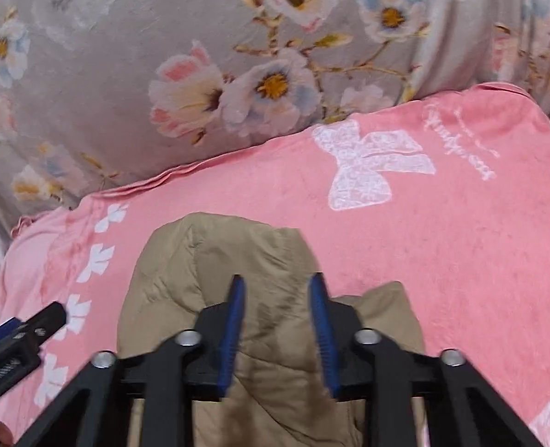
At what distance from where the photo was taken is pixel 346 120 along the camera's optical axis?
0.629 metres

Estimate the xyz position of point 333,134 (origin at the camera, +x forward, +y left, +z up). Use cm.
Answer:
(61.0, -13.2, 19.9)

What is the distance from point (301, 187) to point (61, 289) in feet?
2.004

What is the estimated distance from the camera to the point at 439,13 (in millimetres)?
418

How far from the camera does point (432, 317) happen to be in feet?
0.919

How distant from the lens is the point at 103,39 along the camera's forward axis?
1.257 ft

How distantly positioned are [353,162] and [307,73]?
220 mm

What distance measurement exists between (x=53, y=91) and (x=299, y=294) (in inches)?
26.10

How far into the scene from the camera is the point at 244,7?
0.407 m

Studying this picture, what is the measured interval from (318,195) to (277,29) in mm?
331

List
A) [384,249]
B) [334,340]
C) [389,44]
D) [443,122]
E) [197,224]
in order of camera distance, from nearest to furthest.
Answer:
1. [334,340]
2. [197,224]
3. [384,249]
4. [389,44]
5. [443,122]

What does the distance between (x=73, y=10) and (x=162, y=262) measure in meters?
0.530

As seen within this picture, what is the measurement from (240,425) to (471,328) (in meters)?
0.262

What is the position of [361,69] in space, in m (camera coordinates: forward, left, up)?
(0.548, -0.190, 0.339)

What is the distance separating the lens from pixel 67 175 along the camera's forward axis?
0.632 m

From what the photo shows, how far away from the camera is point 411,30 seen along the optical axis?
1.522ft

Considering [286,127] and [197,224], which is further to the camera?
[286,127]

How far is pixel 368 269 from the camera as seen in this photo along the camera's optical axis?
1.181 ft

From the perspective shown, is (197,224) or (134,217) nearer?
(197,224)

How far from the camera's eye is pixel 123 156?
24.13 inches

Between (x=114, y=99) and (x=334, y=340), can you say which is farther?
(x=114, y=99)

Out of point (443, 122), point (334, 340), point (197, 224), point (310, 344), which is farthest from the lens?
point (443, 122)

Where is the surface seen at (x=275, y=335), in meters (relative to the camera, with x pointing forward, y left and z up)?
(0.154, 0.000, -0.063)
